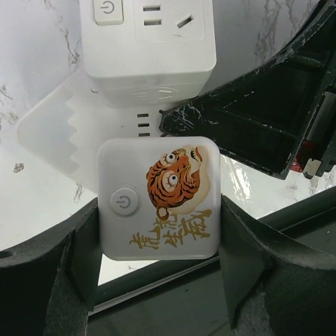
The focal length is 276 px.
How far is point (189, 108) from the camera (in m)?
0.168
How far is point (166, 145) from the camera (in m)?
0.128
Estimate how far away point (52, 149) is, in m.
0.231
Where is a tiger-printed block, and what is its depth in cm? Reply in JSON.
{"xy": [160, 200], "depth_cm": 12.5}
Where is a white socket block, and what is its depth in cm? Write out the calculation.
Pixel: (150, 42)
Edges: (83, 52), (215, 52)
Span in the image = 215 - 83 = 132 px
Physical span ≈ 6.7 cm
Distance = focal length * physical span / span in the image = 276 * 6.7 / 132 = 14.0 cm
